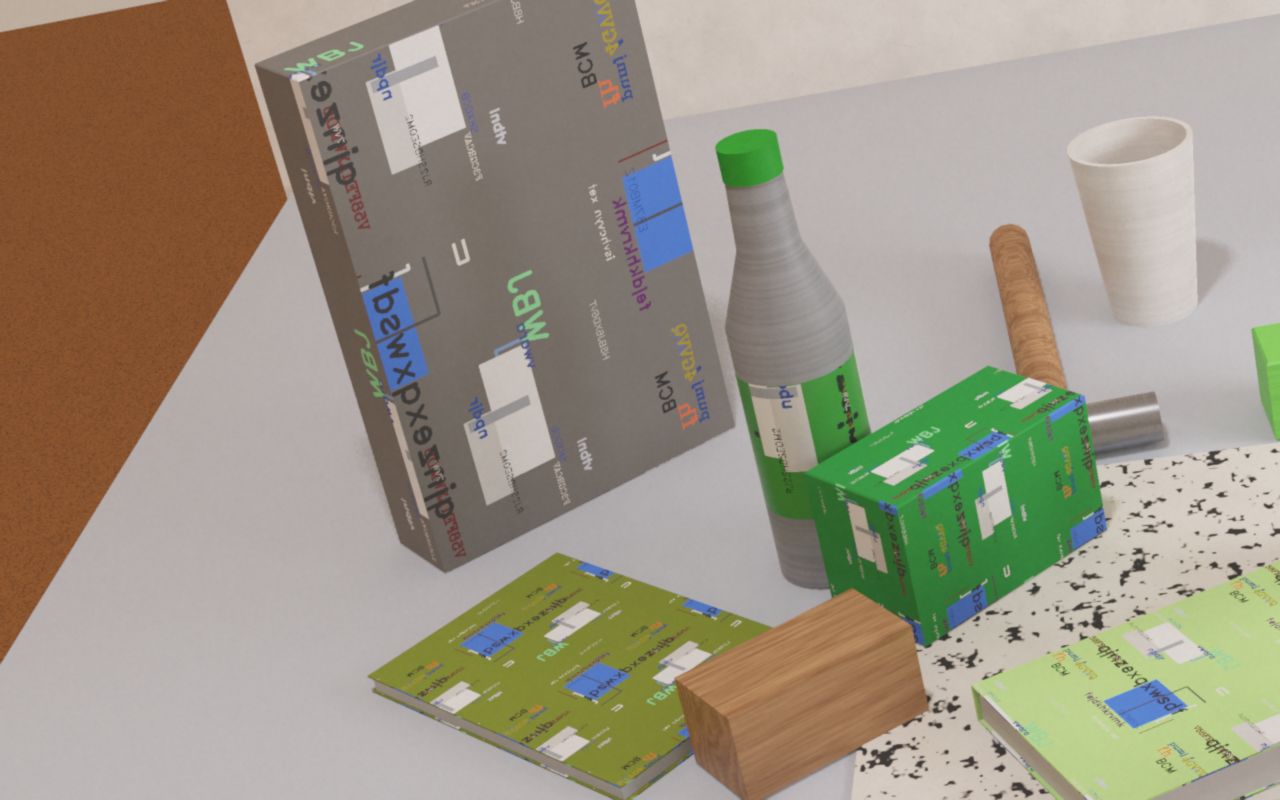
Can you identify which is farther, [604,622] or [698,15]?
[698,15]

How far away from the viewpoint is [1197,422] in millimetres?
1356

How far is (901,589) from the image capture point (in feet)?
3.969

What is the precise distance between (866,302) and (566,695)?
443 mm

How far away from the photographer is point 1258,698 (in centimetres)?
108.5

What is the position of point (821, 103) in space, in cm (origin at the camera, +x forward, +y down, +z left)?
(192.6, -22.3, -13.7)

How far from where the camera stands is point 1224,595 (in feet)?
3.810

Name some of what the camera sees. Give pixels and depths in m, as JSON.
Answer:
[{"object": "bottle", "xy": [786, 348], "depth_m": 1.228}, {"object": "book", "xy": [570, 673], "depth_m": 1.251}]

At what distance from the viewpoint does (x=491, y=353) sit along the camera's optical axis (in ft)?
4.500

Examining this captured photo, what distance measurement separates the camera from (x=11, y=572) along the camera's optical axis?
3.323 meters

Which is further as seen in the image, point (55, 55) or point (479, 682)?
point (55, 55)

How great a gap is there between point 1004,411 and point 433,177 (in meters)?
0.320

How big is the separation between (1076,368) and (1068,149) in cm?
12.5

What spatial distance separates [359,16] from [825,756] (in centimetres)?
98.1

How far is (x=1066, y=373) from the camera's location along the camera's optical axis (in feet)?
4.725

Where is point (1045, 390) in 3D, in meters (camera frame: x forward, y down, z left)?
(1.254, -0.005, -0.199)

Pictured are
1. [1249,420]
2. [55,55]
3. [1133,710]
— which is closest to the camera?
[1133,710]

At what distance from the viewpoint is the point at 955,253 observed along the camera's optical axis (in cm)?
162.3
